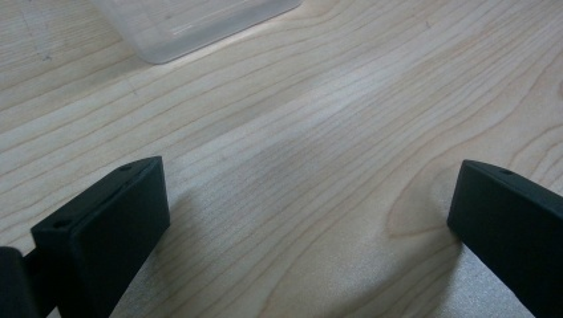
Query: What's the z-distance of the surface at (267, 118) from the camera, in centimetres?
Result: 11.5 cm
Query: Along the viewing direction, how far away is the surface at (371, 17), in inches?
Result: 5.5 in
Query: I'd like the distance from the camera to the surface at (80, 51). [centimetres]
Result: 12.9 cm
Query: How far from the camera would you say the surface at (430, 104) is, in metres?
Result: 0.119 m
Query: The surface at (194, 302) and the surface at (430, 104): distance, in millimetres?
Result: 115 mm
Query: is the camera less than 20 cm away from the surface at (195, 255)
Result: yep
